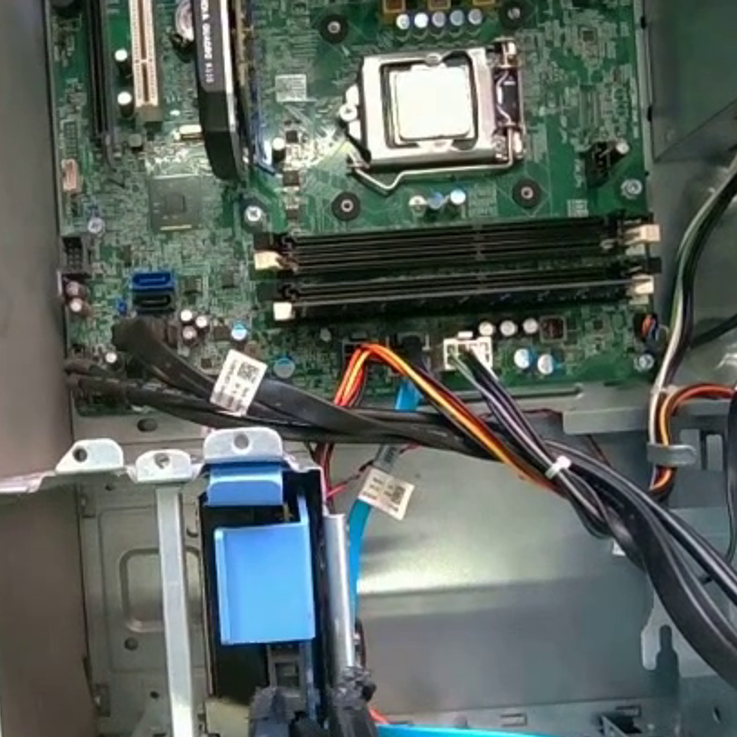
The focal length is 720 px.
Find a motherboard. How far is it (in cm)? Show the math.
Position in the image: (305, 180)
Endpoints: (60, 197), (645, 197)
Size in pixels = 645 − 60 = 585 px
True size ≈ 24.4 cm
Distance from the camera = focal length × true size / size in pixels = 720 × 24.4 / 585 = 30.0 cm
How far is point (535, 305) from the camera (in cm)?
29.1
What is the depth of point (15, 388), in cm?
23.3
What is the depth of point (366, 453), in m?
0.27
